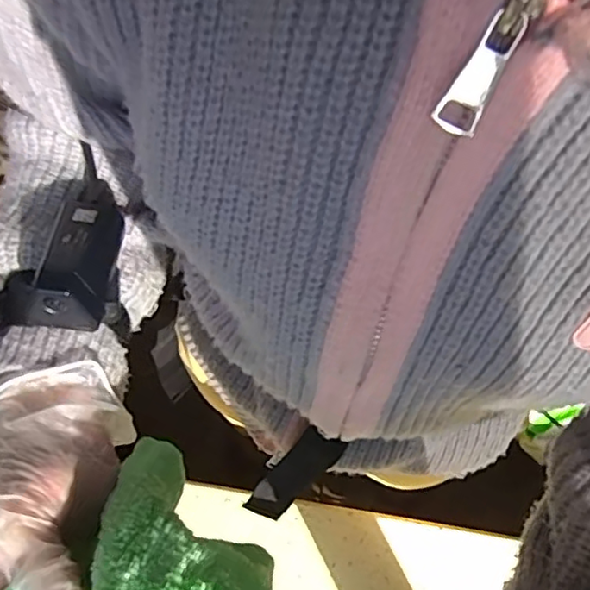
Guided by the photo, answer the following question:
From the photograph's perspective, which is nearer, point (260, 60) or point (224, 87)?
point (260, 60)

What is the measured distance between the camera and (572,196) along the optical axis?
0.602 ft

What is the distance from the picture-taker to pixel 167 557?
250mm

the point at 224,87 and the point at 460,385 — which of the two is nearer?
the point at 224,87

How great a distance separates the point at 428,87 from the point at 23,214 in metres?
0.251

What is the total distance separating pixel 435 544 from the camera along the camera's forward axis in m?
0.739

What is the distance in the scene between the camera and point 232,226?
0.812 feet

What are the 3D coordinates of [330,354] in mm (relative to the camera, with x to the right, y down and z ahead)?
(15, 24, 247)

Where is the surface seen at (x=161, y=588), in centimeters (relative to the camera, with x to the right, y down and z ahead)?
(-5.2, 11.6, 23.6)

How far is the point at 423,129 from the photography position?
7.21 inches

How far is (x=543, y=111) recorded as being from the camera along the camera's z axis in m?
0.169

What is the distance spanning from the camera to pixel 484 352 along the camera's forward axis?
236mm

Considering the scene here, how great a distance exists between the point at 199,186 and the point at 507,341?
131 millimetres

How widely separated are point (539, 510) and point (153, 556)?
7.38 inches

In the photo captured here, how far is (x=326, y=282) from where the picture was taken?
23.4 cm

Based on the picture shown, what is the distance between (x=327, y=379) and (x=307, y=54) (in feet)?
0.419

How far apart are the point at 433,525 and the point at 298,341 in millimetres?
588

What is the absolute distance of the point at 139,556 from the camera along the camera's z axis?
9.67 inches

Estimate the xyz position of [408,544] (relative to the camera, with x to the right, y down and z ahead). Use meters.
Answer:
(0.142, 0.311, 0.743)

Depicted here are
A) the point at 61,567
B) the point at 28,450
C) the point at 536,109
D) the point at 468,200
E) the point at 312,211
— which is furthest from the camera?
the point at 28,450

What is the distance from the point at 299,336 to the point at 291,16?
0.117 metres

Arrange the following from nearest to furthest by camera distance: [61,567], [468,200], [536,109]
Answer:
[536,109]
[468,200]
[61,567]

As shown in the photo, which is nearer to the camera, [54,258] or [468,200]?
[468,200]
